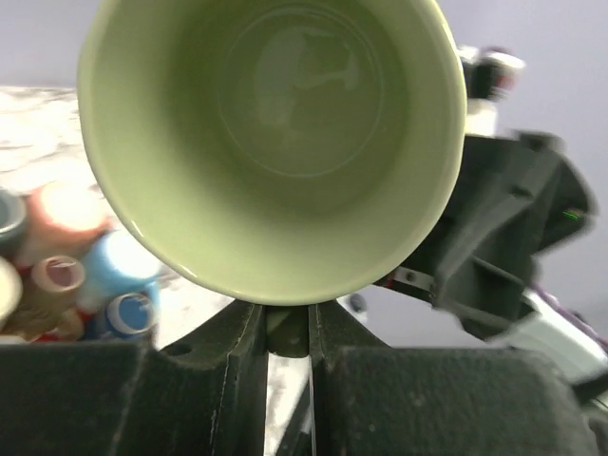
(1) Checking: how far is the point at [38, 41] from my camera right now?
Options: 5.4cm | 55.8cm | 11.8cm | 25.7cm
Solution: 55.8cm
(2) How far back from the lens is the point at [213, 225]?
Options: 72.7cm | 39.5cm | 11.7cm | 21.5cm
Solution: 11.7cm
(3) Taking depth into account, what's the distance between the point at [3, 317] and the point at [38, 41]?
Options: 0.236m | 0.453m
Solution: 0.453m
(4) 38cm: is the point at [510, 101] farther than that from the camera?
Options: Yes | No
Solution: Yes
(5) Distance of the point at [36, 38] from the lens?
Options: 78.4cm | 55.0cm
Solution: 55.0cm
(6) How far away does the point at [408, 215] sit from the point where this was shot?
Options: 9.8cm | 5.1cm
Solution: 9.8cm
